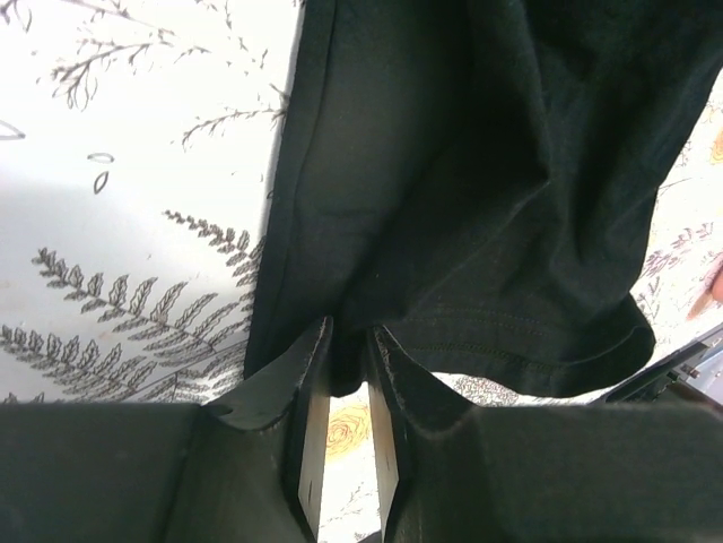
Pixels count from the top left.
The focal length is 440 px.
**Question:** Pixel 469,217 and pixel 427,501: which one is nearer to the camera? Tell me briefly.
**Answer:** Pixel 427,501.

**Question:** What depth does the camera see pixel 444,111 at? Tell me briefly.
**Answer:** I'd estimate 129 millimetres.

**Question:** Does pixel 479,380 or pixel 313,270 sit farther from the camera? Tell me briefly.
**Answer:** Probably pixel 479,380.

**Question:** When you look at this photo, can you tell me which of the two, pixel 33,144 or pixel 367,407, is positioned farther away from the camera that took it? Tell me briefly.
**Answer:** The farther one is pixel 367,407.

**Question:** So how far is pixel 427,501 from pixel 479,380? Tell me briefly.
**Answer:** Just about 205 millimetres.

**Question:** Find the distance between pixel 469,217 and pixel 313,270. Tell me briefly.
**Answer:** Straight line: 50 millimetres.

